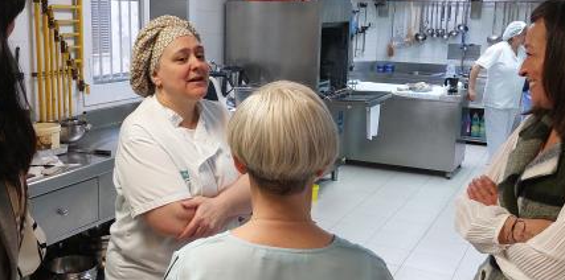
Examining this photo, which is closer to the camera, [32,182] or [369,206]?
[32,182]

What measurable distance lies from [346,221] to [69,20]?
7.92 ft

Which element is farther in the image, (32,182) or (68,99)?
(68,99)

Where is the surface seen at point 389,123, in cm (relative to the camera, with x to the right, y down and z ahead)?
(105, -16, 603)

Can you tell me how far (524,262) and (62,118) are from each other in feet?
9.18

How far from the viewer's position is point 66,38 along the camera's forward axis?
349 centimetres

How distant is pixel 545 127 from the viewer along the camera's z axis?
1.52 m

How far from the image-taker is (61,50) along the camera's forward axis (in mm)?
3409

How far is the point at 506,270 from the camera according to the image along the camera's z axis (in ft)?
4.61

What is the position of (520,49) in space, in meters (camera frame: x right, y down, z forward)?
(2.12, -0.81, 5.50)

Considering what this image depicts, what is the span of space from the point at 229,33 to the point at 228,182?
374 centimetres

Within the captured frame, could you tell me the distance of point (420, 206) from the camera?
16.3 ft

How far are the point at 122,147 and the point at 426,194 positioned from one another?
4169mm

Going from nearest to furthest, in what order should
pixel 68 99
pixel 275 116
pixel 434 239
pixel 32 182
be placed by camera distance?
pixel 275 116, pixel 32 182, pixel 68 99, pixel 434 239

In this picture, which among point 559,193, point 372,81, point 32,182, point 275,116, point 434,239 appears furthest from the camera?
point 372,81

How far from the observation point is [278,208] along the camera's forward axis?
3.04 ft

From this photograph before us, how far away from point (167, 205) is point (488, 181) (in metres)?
0.84

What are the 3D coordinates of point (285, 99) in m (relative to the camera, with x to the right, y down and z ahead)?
(0.00, -0.06, 0.91)

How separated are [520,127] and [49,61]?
259cm

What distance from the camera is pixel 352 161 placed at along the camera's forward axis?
638 centimetres

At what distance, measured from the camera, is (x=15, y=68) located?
1046 mm

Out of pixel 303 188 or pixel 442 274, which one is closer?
pixel 303 188

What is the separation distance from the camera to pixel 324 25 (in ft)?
17.2
